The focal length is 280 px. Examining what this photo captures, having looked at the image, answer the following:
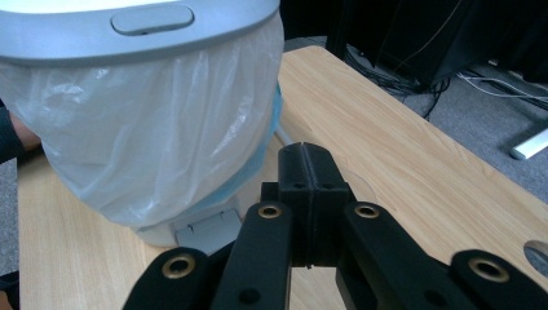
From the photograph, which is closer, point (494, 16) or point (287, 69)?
point (287, 69)

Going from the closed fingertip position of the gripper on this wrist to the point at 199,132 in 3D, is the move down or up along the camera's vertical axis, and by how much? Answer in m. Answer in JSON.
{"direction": "up", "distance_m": 0.020}

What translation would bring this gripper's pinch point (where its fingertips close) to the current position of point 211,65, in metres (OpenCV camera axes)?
(-0.044, -0.056, 0.044)

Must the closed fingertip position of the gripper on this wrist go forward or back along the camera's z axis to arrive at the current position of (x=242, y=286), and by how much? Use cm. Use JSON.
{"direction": "back", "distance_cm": 6.2}

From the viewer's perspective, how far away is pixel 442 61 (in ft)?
4.613

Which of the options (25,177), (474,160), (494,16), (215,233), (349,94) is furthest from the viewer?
(494,16)

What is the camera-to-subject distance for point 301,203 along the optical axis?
0.261 feet

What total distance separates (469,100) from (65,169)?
1.895 m

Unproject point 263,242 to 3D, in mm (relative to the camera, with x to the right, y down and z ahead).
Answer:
(-2, 19, 62)

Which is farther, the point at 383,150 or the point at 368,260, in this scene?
the point at 383,150

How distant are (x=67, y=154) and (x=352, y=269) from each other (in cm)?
17.4

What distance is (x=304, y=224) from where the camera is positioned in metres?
0.081

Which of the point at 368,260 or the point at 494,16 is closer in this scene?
the point at 368,260

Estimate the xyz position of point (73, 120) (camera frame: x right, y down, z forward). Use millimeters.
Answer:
(-106, -18, 148)

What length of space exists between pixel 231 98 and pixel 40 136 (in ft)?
0.371

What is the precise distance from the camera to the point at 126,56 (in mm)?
135

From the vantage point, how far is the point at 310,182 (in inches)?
3.26

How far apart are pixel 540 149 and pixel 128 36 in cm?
172.6

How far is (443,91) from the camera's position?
1625mm

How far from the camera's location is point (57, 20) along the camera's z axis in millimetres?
137

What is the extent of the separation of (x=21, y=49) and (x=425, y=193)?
428 millimetres

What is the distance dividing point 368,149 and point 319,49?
1.049ft

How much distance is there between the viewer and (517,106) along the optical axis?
61.28 inches

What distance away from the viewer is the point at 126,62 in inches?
5.39

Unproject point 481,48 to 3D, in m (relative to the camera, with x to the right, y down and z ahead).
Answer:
(1.189, -0.607, 1.593)

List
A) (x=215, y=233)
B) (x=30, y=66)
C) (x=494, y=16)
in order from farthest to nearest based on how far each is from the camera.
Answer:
(x=494, y=16)
(x=215, y=233)
(x=30, y=66)

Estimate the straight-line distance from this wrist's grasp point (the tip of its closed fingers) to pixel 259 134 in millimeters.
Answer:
117
